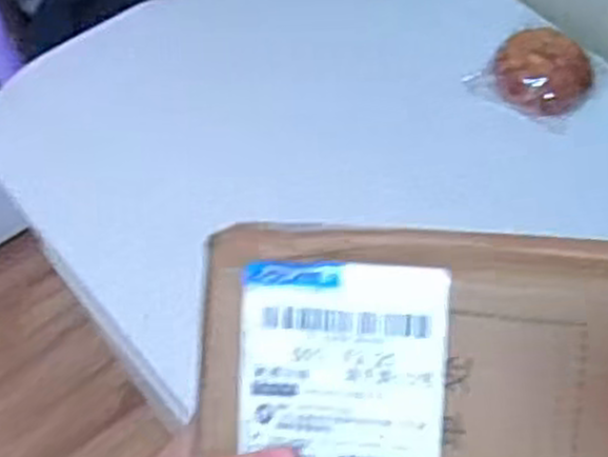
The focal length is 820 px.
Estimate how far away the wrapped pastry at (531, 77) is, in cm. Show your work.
Endpoints: (575, 41), (508, 109)
Actual size ≈ 10.4 cm
Apparent size = √((575 − 508)² + (109 − 41)²) = 95 px
Depth = focal length × actual size / apparent size = 820 × 10.4 / 95 = 89.8 cm
